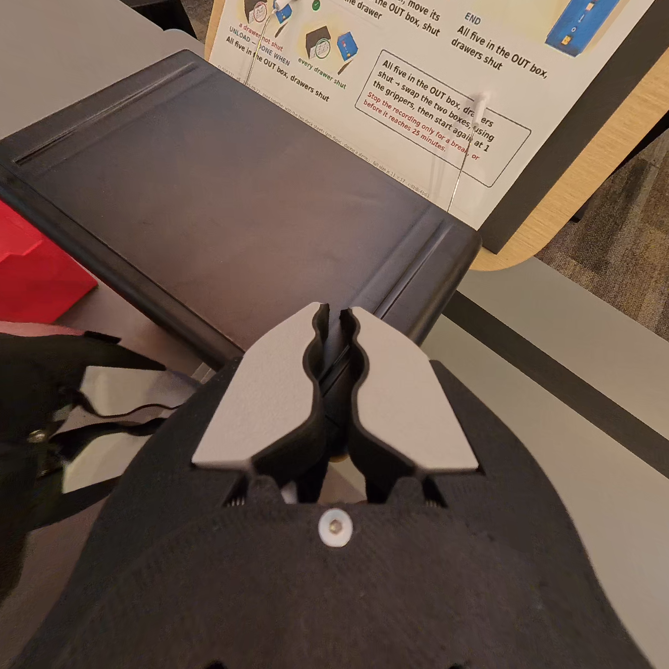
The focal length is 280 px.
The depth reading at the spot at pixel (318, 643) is 3.8 centimetres.
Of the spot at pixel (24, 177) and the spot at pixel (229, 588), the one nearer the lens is the spot at pixel (229, 588).
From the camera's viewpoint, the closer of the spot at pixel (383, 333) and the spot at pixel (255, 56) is the spot at pixel (383, 333).
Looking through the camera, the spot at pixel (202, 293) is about 14.2 centimetres away.
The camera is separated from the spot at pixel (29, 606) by 25.4 centimetres.
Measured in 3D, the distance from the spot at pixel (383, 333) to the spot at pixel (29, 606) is 41.2 centimetres.
